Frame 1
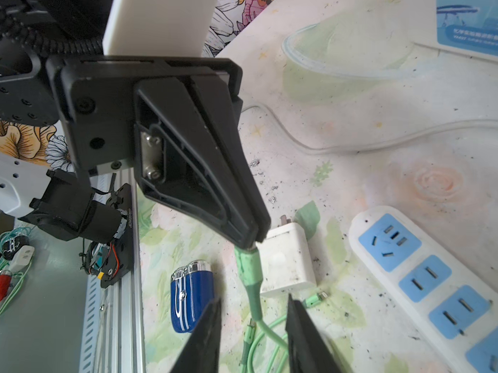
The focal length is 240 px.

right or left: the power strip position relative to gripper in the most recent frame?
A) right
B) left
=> A
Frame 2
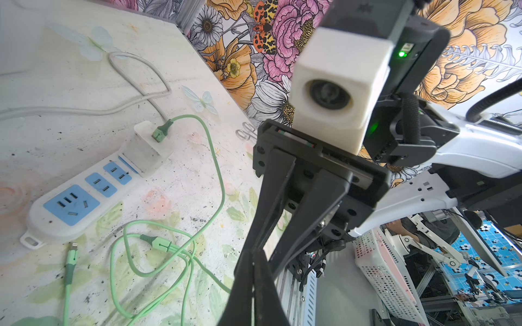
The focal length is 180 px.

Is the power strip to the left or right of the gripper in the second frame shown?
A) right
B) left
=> B
